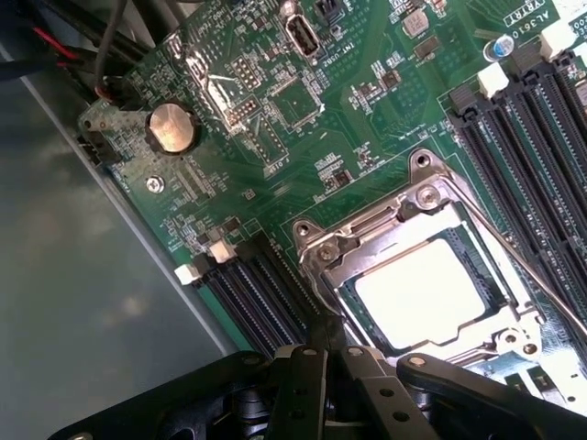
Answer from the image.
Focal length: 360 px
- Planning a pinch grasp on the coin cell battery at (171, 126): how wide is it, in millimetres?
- 18 millimetres
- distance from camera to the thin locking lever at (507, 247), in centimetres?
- 14 centimetres
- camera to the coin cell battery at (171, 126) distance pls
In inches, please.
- 6 inches
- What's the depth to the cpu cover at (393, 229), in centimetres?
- 14 centimetres
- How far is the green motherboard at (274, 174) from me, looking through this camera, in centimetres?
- 15 centimetres
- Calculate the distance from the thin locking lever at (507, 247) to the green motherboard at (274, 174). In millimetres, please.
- 97 millimetres
